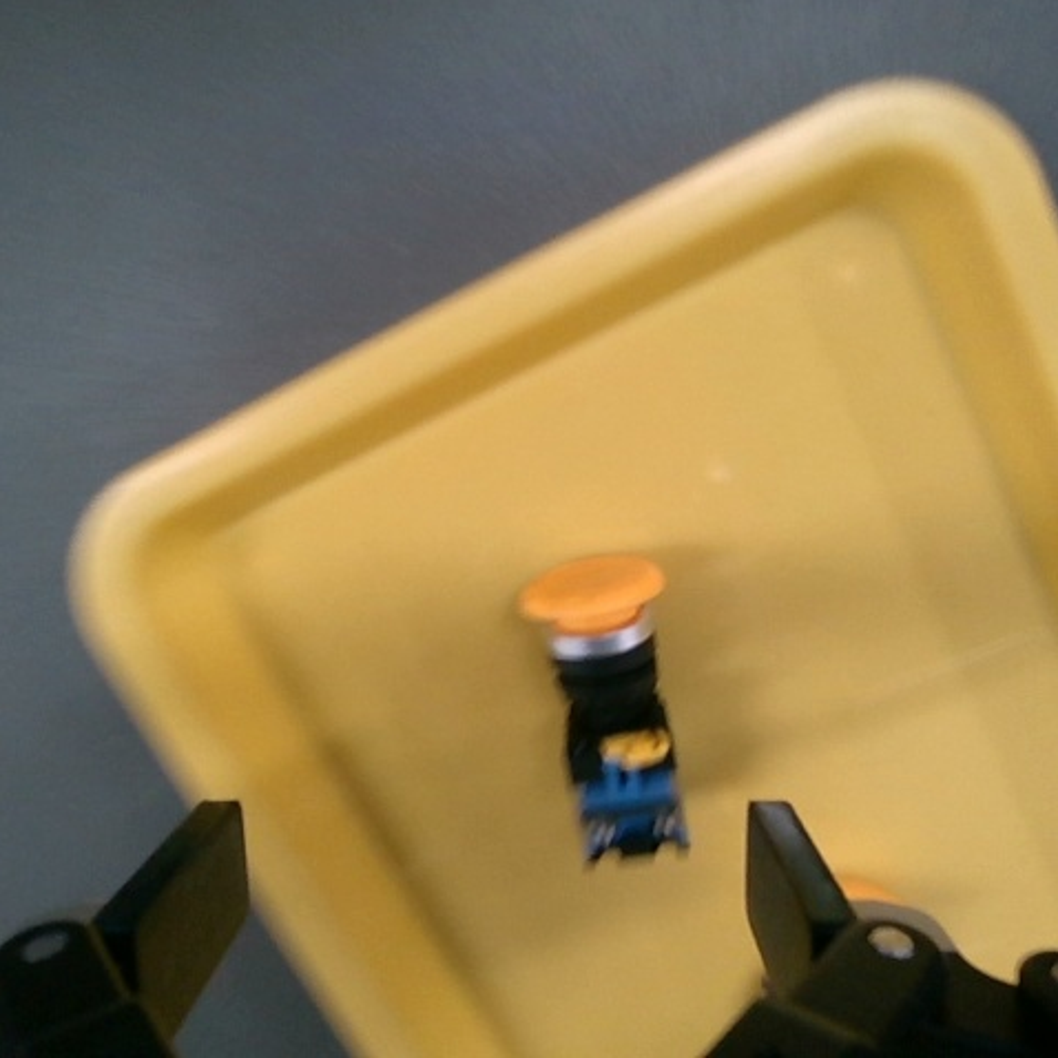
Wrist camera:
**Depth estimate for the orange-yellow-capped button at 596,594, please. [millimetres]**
roughly 224mm

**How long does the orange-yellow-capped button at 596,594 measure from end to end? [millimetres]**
roughly 39mm

